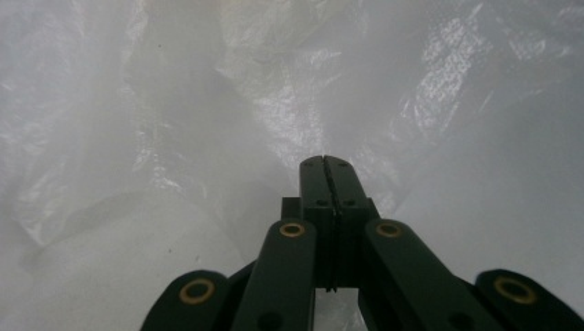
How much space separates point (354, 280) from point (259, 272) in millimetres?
33

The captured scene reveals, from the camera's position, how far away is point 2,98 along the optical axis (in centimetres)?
15.2

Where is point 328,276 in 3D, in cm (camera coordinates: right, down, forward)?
(1.0, 3.0, 8.2)

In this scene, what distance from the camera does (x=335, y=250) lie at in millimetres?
81

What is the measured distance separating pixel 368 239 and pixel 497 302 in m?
0.027

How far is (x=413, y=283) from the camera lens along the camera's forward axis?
0.187 ft

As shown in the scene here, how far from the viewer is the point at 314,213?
0.262 ft

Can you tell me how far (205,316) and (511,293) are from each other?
60 millimetres

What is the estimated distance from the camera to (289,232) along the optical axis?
76 mm

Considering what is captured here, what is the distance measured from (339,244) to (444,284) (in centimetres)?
2.9

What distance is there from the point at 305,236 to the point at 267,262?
0.012 metres

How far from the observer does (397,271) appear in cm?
6.0

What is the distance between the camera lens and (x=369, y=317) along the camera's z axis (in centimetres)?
7.5

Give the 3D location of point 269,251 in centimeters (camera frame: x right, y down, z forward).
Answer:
(-0.5, 1.9, 6.7)

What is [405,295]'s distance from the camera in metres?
0.054

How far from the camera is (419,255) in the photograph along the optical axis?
0.212 ft

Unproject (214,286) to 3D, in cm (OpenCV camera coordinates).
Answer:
(-1.6, 2.4, 6.1)
